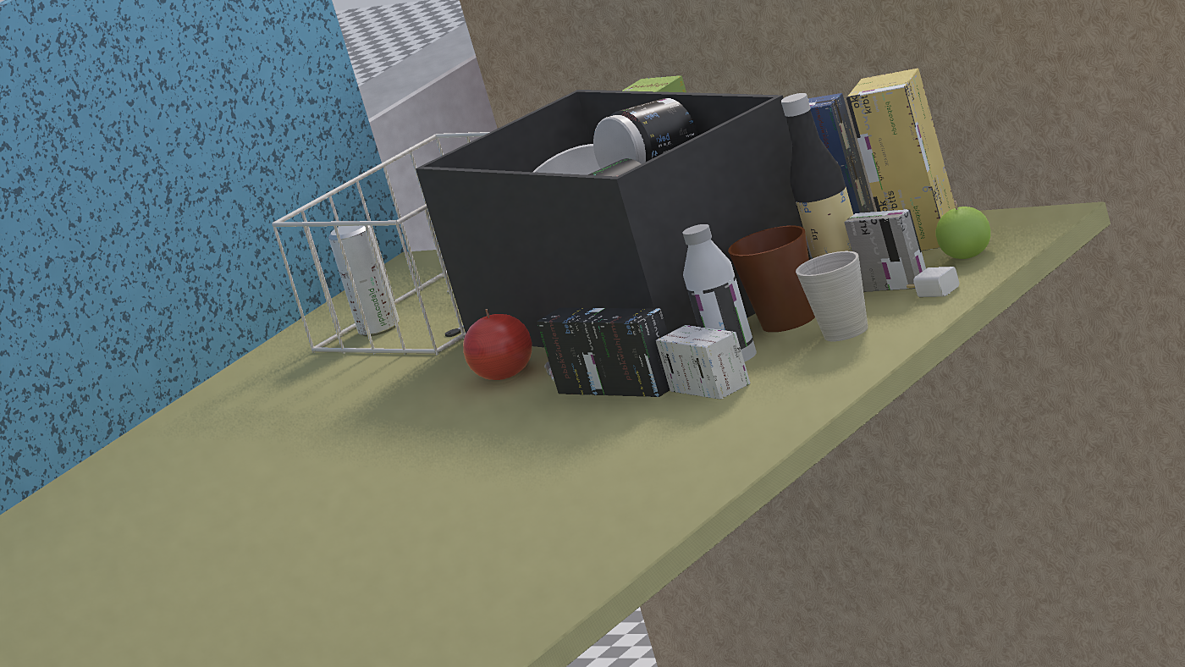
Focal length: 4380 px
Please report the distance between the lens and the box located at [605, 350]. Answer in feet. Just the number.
15.9

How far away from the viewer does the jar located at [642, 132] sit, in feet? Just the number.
16.7

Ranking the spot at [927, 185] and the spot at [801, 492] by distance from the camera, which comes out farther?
spot at [801, 492]

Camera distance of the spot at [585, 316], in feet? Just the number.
16.0

